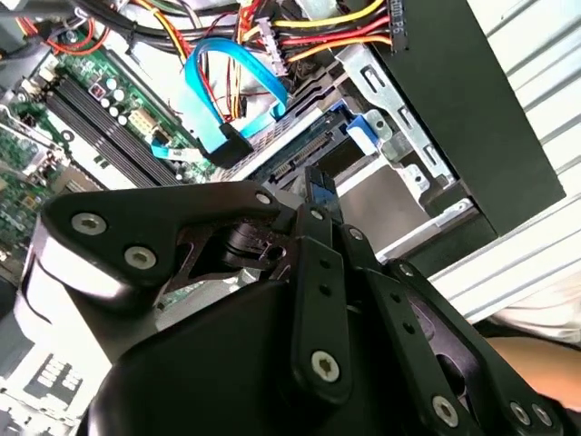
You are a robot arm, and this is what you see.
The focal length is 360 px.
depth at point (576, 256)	39.8 centimetres
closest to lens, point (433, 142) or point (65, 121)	point (433, 142)
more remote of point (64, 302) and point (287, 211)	point (287, 211)
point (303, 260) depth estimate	9.1 centimetres
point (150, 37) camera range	24.6 centimetres
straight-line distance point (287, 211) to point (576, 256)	42.6 centimetres
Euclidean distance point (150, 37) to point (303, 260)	22.9 centimetres
